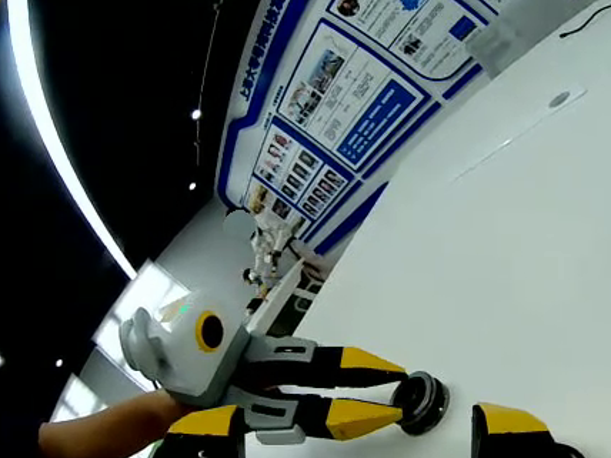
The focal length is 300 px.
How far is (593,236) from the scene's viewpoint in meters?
0.13

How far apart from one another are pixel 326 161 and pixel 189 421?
3036mm

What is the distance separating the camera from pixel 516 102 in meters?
0.43

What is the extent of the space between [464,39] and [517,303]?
6.867 feet

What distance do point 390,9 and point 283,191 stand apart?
2.47m

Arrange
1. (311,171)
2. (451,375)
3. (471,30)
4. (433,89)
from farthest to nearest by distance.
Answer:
(311,171) → (433,89) → (471,30) → (451,375)

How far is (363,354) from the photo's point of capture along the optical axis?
0.662ft

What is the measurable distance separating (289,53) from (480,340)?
8.816 ft

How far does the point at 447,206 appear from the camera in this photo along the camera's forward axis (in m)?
0.41

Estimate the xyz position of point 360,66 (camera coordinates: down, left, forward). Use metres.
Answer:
(-1.292, -0.372, 2.099)

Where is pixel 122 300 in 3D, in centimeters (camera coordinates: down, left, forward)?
(89.7, 267.4, 366.0)

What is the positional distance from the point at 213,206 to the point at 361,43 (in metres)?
3.42

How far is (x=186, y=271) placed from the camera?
4109mm

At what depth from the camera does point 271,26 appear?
216.7cm

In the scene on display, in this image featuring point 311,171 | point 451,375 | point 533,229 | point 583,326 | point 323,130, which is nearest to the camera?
point 583,326

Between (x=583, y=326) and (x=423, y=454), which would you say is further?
(x=423, y=454)

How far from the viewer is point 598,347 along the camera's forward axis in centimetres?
8.3

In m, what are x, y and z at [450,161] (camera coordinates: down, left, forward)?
(-0.144, -0.285, 0.549)

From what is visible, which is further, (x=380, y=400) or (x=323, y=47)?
(x=323, y=47)

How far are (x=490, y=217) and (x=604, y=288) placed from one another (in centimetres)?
18.1

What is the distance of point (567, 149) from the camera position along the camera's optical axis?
206mm

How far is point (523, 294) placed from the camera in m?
0.16

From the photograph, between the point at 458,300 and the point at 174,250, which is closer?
the point at 458,300
